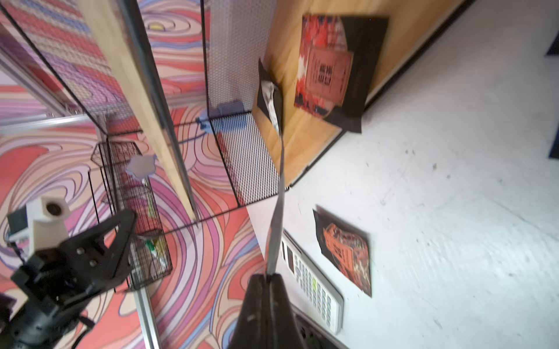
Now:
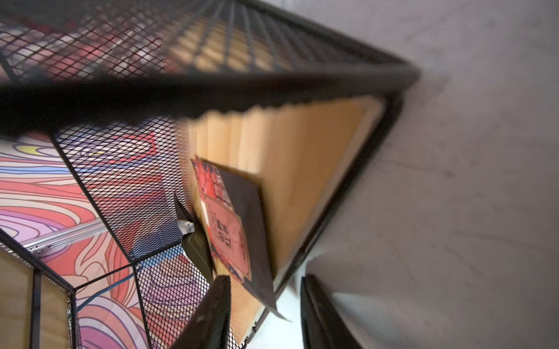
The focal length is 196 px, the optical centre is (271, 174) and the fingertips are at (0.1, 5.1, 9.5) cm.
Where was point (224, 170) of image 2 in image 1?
[349, 16]
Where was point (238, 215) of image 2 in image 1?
[351, 51]
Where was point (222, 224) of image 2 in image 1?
[328, 66]
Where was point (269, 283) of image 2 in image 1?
[362, 100]
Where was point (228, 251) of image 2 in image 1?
[324, 89]
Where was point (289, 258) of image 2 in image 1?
[387, 76]
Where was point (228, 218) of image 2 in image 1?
[336, 59]
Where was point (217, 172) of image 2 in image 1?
[338, 21]
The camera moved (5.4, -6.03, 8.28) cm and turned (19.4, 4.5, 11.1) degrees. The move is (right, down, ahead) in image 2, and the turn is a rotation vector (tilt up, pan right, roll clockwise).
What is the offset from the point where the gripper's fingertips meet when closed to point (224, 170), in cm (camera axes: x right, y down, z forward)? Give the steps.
In image 1: (349, 16)
Lens distortion: small
Without the rotation = (349, 16) rotated by (-19.4, -4.5, -11.1) degrees = (300, 99)
Disparity in x = 300 - 224 = 76 px
Pixels from centre = 300 - 271 = 29 px
Depth = (focal length * move right - pixels from centre * move ahead) / disparity = (196 * 5.4 - 29 * 8.28) / 76 = (1058.4 - 240.12) / 76 = 818.28 / 76 = 10.8 cm
Right of the camera = (x - centre x) * depth / focal length = (224 - 271) * 10.8 / 196 = -2.6 cm
Down from the camera = (y - centre y) * depth / focal length = (170 - 174) * 10.8 / 196 = -0.2 cm
Offset = (right, down, depth) - fingertips = (-2.6, -0.2, 10.8) - (0.1, 5.1, 9.5) = (-2.7, -5.3, 1.3) cm
Between the fingers? no
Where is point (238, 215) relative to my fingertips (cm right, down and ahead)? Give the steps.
In image 1: (351, 51)
Lens distortion: small, but non-square pixels can throw off triangulation
Depth ~ 9.8 cm
Right of the camera ~ -1.7 cm
Down from the camera ~ 1.9 cm
Offset = (right, down, depth) - fingertips = (-1.7, 1.9, 9.8) - (0.1, 5.1, 9.5) = (-1.8, -3.2, 0.3) cm
Between the fingers? no
